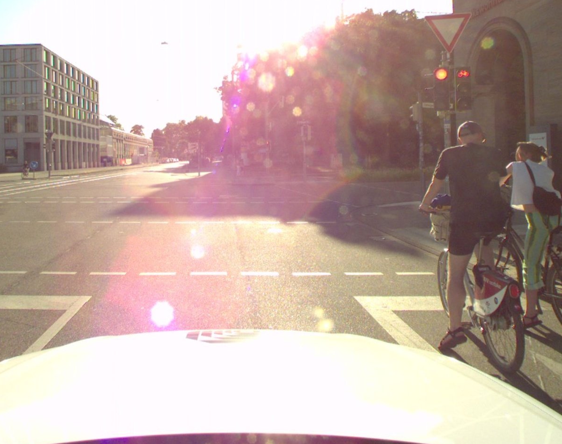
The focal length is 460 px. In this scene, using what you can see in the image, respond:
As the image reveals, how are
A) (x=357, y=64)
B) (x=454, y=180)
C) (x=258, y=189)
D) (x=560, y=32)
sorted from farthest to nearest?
(x=357, y=64) → (x=258, y=189) → (x=560, y=32) → (x=454, y=180)

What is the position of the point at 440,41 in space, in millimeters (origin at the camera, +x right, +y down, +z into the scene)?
(2956, -3388, 8741)

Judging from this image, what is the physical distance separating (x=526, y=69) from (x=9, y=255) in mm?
12036

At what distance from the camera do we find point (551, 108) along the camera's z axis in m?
11.0

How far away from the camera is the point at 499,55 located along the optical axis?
14158 mm

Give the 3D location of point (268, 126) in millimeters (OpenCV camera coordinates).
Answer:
(-1440, -9432, 44783)

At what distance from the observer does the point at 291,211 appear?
13749 millimetres

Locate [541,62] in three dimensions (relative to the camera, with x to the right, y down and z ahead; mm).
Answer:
(5925, -3689, 11117)

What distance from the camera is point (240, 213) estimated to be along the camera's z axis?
1321cm

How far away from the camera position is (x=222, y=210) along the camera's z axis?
13.8 metres

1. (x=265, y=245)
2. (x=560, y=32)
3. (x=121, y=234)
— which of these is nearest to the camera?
(x=265, y=245)

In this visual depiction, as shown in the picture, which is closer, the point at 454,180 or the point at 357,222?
the point at 454,180

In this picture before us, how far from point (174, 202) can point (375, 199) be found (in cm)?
732

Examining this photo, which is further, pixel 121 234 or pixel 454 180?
pixel 121 234

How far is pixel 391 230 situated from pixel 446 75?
338 centimetres

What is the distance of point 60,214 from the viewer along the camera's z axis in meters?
12.2

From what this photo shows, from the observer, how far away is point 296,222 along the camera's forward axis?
11600 mm

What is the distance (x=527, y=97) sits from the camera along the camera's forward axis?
11650 mm

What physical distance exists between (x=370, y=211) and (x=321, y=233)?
3849 millimetres

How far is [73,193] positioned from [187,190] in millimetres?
5293

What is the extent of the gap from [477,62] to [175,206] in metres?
10.1

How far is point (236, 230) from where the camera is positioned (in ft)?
33.2

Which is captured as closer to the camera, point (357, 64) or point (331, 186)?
point (331, 186)
